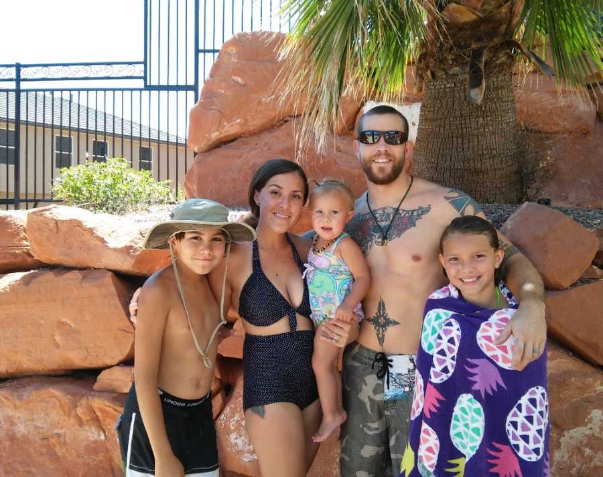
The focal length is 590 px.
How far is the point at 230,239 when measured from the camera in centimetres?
303

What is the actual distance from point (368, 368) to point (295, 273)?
1.98 feet

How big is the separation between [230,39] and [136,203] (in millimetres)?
2383

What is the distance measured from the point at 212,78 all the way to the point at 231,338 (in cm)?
424

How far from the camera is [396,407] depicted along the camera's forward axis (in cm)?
285

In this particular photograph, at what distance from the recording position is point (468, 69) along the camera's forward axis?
14.2 ft

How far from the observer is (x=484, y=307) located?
8.59ft

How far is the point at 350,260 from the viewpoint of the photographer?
297cm

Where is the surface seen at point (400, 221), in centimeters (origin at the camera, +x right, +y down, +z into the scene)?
(51, -9, 301)

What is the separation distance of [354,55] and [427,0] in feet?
1.94

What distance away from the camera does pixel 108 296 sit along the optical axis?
4.23m

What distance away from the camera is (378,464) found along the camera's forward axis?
9.54 feet

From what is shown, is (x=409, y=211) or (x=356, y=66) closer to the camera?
(x=409, y=211)

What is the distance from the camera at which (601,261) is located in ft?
12.0

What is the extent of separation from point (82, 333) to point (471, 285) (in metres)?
2.99

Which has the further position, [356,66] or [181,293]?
[356,66]

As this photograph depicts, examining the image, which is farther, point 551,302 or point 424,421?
point 551,302

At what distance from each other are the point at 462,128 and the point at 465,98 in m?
0.23

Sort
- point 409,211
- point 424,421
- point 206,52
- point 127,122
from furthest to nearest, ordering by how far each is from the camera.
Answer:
point 127,122, point 206,52, point 409,211, point 424,421

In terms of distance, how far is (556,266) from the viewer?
339 centimetres

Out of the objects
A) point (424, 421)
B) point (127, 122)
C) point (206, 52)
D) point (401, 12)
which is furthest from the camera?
point (127, 122)

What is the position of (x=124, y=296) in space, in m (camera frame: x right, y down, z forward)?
(-1.29, 0.42, 4.29)

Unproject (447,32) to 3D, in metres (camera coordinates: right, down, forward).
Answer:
(0.99, -1.41, 4.02)
